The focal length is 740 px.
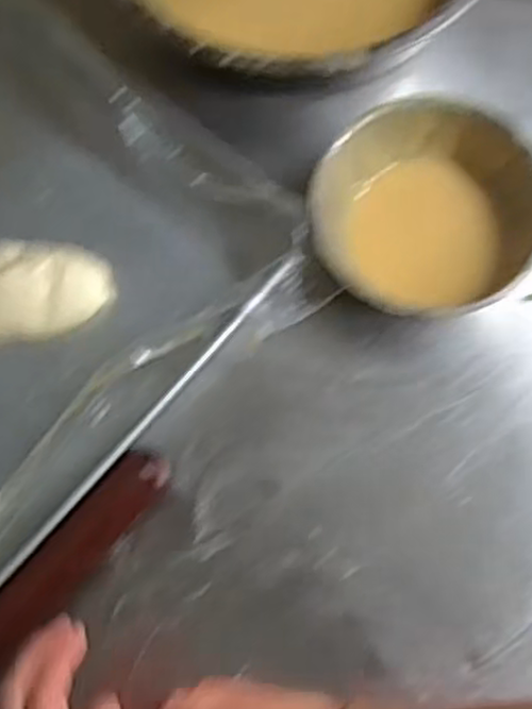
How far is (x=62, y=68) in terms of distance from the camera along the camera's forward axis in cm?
64.5

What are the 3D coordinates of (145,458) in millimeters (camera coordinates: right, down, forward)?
(-81, 75, 535)

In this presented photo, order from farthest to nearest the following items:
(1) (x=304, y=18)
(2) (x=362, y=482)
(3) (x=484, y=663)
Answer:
(1) (x=304, y=18)
(2) (x=362, y=482)
(3) (x=484, y=663)

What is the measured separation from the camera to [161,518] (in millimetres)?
554

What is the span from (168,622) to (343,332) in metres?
0.248

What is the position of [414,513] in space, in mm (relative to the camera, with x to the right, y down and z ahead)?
(109, 118, 524)

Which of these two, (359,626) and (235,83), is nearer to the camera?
(359,626)

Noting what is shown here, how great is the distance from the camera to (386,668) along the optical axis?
0.493m

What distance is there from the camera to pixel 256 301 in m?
0.545

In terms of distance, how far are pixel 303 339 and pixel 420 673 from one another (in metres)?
0.259

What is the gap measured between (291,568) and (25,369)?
0.253m

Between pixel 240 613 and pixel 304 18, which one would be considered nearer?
pixel 240 613

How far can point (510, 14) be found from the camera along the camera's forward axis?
0.666 metres

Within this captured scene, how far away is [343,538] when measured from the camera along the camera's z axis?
0.529m

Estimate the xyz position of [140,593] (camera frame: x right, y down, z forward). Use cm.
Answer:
(-8.7, 17.4, 54.1)

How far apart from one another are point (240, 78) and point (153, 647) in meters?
0.412

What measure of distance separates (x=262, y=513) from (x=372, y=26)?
0.428m

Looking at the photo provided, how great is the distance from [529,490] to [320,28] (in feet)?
1.406

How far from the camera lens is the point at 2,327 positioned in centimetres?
60.1

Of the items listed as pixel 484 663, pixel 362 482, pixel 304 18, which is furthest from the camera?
pixel 304 18

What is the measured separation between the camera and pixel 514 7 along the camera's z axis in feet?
2.175

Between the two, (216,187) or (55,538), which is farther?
(216,187)

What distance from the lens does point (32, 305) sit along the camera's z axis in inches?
23.51
